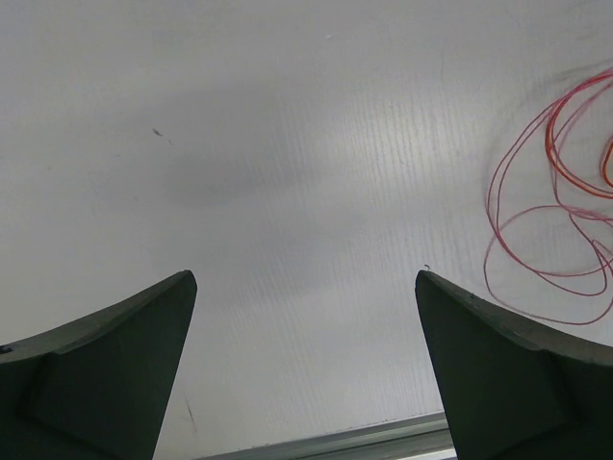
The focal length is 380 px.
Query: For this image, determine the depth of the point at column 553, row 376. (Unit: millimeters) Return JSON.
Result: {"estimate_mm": 66}
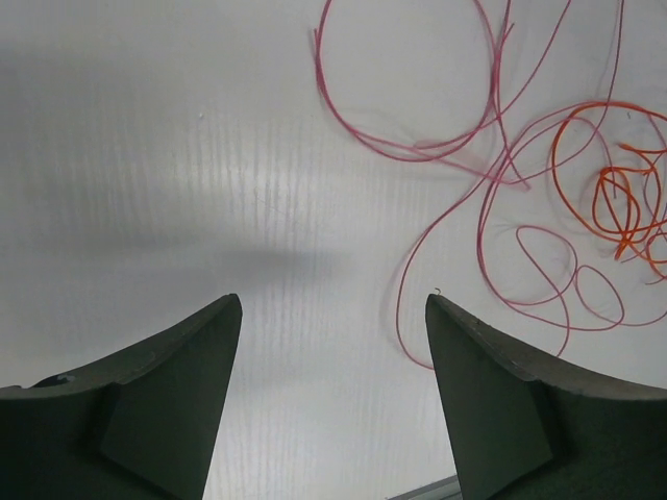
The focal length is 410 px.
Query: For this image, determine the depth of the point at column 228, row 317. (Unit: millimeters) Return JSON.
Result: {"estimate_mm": 144}
